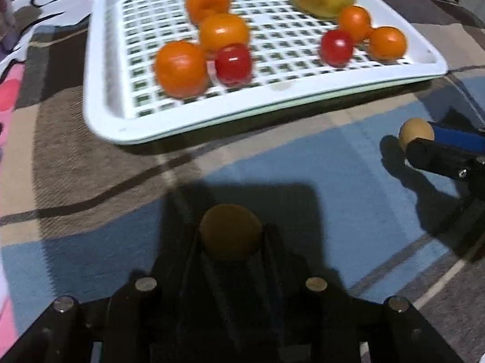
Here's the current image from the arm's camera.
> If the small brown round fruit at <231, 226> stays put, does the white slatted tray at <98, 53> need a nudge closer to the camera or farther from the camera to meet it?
closer
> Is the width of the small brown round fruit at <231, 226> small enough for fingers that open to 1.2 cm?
no
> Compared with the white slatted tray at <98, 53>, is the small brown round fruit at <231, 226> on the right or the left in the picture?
right
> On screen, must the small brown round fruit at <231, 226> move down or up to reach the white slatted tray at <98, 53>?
up
